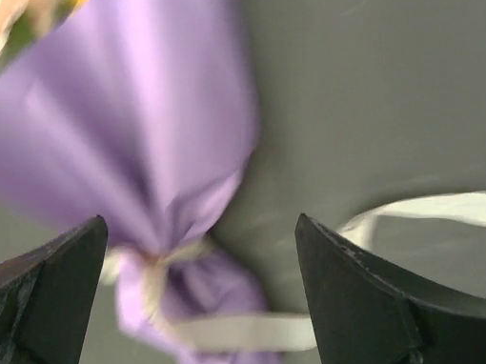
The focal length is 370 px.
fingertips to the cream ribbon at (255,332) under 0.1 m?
No
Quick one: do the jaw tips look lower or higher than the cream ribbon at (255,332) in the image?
Higher
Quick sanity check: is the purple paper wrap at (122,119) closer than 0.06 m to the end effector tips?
No
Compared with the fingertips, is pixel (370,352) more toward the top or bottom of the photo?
Bottom
